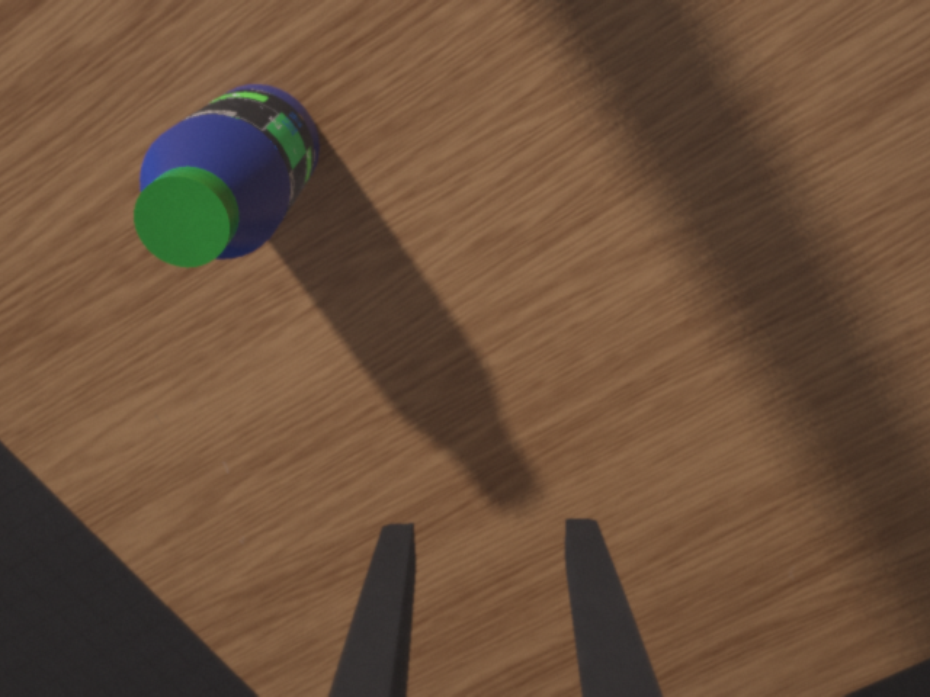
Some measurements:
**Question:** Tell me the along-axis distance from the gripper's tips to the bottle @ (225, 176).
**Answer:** ~194 mm

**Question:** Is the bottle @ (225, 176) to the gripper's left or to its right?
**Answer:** left

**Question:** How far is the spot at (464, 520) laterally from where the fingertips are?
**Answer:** left 9 mm

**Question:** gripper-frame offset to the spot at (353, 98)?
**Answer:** left 55 mm; up 10 mm; forward 299 mm

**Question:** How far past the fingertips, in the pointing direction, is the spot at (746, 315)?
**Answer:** ~301 mm

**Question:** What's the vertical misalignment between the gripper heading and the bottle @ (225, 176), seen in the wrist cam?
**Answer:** up 1 mm

